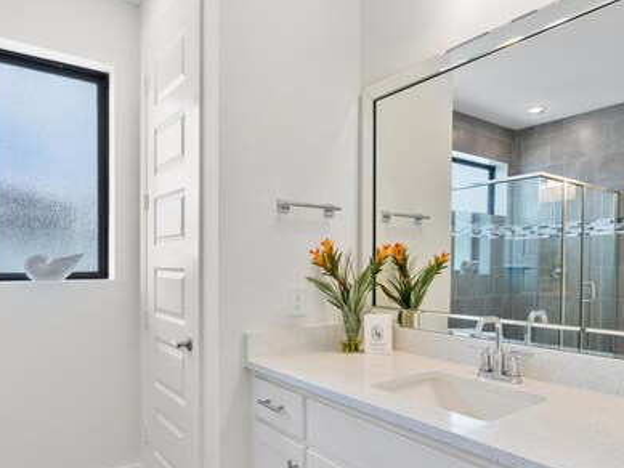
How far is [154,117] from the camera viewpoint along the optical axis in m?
2.50

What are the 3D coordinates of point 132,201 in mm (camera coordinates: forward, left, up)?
(2722, 931, 166)

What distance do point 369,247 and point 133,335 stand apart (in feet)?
4.64

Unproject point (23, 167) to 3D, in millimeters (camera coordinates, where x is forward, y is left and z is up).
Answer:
(2558, 1370, 311)

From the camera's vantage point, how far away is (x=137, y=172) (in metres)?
2.73

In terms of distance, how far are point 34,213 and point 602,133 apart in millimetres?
2514

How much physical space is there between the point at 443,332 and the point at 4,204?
2.12m

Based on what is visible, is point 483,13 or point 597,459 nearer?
point 597,459

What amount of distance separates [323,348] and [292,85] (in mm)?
1073

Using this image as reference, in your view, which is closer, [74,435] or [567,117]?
[567,117]

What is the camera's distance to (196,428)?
6.37 ft

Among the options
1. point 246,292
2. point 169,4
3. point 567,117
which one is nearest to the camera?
point 567,117

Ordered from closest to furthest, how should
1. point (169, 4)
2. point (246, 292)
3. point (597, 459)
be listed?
point (597, 459)
point (246, 292)
point (169, 4)

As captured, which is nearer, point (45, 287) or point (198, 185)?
point (198, 185)

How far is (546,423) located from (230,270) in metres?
1.18

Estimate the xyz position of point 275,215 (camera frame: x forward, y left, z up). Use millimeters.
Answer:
(1940, 136, 68)

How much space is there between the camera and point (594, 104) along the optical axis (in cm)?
137

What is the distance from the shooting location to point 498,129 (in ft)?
5.45

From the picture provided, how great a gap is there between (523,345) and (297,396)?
75 centimetres

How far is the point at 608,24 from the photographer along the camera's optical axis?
1.32 meters

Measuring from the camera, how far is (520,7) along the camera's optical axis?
1547 millimetres

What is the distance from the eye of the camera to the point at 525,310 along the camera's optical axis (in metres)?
1.53

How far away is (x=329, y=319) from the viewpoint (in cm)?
205
